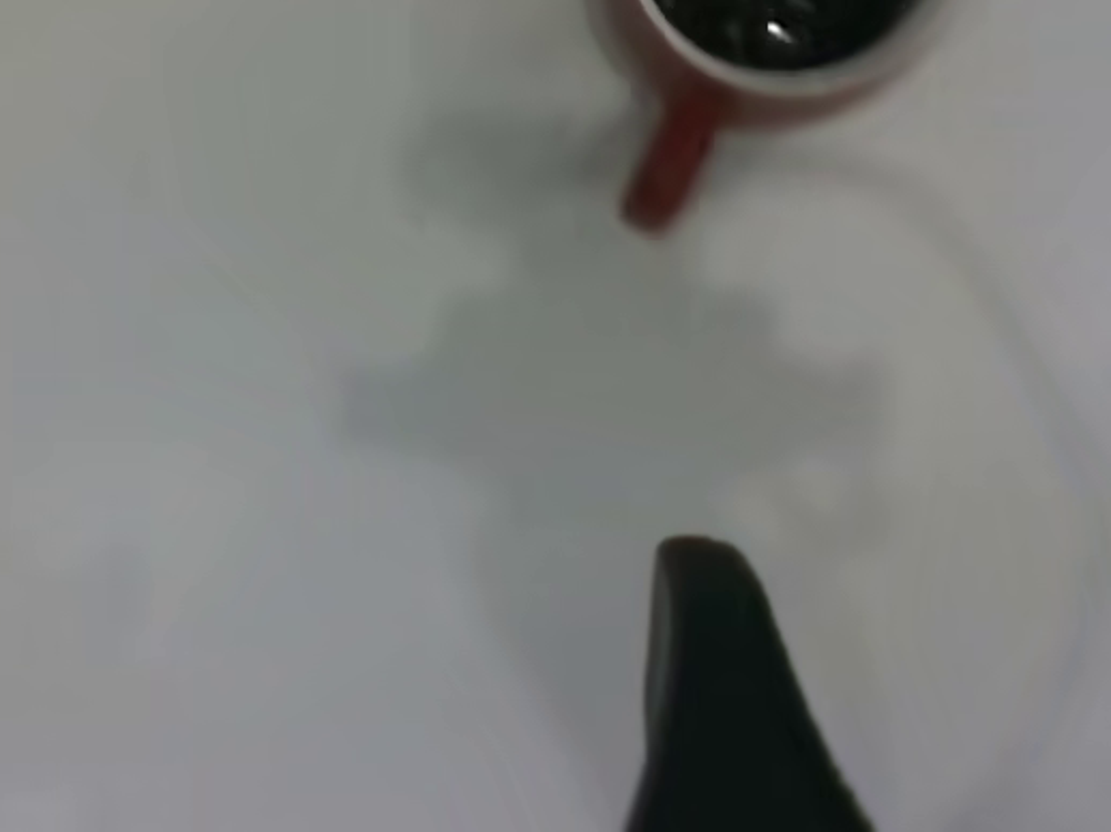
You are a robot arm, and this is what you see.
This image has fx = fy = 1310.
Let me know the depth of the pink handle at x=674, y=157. about 34.2 cm
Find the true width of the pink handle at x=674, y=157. about 1.5 cm
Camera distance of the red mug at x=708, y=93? about 32.9 cm
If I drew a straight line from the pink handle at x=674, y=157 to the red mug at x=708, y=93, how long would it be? about 2.0 cm
